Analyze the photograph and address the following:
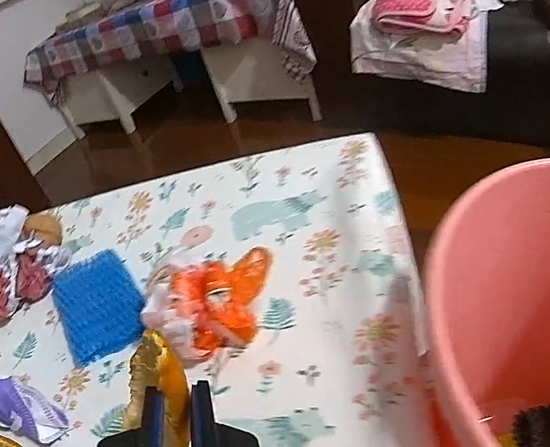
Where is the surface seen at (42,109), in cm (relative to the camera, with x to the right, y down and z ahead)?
(-108.1, -58.7, 186.6)

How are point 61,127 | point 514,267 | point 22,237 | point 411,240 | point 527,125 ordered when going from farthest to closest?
point 61,127, point 527,125, point 411,240, point 22,237, point 514,267

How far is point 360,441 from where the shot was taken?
0.171 m

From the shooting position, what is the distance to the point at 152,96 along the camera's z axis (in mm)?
2073

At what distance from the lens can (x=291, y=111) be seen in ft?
5.263

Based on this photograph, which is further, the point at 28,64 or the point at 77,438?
the point at 28,64

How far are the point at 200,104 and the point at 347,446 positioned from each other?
187.1 centimetres

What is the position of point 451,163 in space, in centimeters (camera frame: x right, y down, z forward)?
(49.3, -17.4, 114.9)

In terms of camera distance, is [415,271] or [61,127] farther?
[61,127]

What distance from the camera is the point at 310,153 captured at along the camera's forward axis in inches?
13.63

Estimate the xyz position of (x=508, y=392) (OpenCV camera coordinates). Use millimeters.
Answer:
(202, 128, 311)

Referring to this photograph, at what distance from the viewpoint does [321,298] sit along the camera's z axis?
0.243m

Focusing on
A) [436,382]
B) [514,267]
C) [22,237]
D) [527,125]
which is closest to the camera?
[436,382]

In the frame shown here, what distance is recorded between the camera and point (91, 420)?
0.208 metres

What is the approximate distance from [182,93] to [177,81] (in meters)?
0.103

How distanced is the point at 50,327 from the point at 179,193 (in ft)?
0.487

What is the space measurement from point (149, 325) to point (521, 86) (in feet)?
3.814

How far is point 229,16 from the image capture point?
1.304m

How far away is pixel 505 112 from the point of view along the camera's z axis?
3.546ft

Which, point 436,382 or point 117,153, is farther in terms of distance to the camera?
point 117,153

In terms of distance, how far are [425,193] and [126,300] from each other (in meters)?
0.958

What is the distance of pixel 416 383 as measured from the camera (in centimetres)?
18.1
